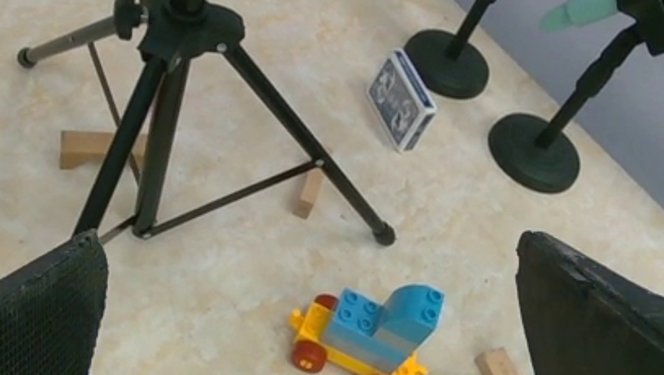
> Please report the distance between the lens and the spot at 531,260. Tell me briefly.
The spot at 531,260 sits 14.1 centimeters from the camera.
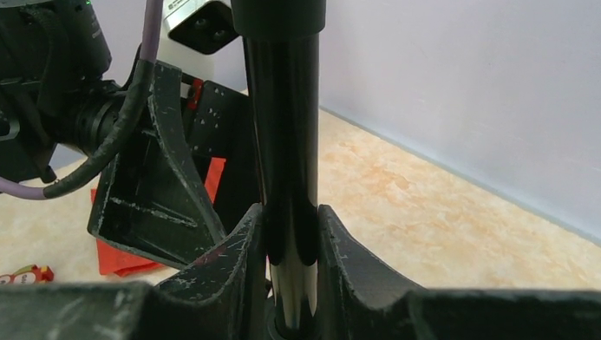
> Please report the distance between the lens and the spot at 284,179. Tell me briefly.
The spot at 284,179 sits 11.3 centimeters from the camera.
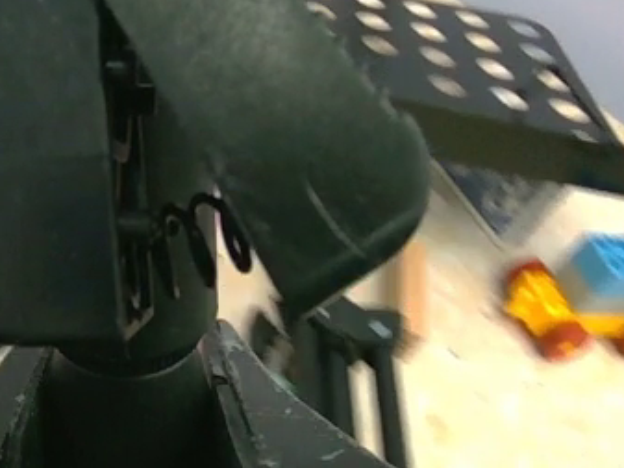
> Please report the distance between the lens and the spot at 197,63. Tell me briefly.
The spot at 197,63 sits 6.4 centimeters from the camera.
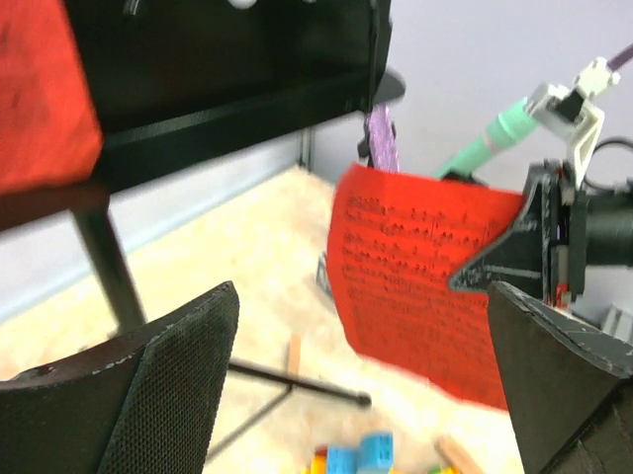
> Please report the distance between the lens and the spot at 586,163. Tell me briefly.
The spot at 586,163 sits 27.1 centimeters from the camera.
